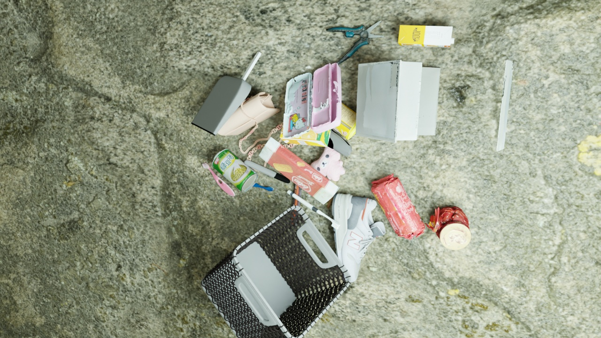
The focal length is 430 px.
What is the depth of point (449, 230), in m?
0.985
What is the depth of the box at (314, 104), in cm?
106.5
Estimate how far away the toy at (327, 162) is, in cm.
112.6
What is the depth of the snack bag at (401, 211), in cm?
108.0
